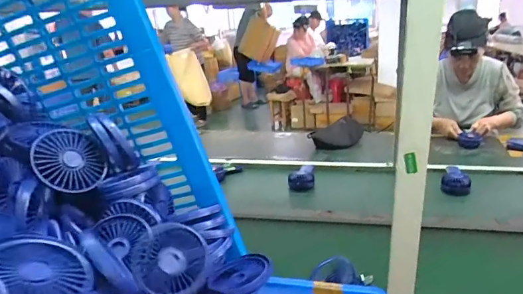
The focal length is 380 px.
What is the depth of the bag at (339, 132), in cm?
162.6
